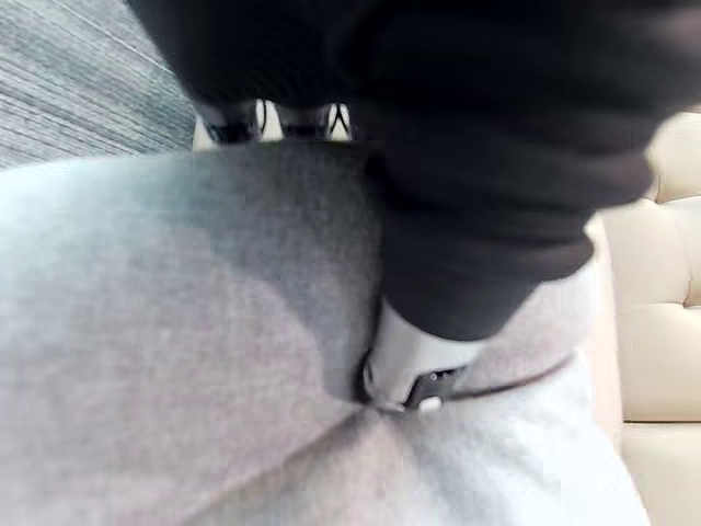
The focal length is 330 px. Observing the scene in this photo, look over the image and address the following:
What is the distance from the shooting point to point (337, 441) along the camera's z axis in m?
0.08

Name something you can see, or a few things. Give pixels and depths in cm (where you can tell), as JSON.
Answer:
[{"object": "cream padded sofa", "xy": [657, 275]}, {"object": "cushion", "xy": [165, 329], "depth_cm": 5.8}]

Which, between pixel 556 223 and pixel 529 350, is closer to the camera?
pixel 556 223

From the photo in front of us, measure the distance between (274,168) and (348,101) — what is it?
2.3 cm

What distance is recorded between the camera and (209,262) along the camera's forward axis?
2.62 inches

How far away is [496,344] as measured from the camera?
0.08 m

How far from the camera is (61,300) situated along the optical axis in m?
0.05

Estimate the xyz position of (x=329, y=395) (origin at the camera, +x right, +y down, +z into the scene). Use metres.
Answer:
(-0.007, 0.029, 0.080)

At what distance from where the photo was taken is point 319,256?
65 mm

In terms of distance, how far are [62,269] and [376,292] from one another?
0.05 meters

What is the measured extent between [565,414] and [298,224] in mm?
82

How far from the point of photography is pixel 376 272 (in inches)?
2.61

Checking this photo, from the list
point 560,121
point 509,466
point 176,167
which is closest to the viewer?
point 560,121

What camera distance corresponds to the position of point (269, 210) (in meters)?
0.06

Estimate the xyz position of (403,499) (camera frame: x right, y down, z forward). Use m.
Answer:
(0.011, 0.056, 0.082)

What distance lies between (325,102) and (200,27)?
0.03 metres

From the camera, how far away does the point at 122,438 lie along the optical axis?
0.05 meters

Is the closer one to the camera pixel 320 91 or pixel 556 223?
pixel 556 223
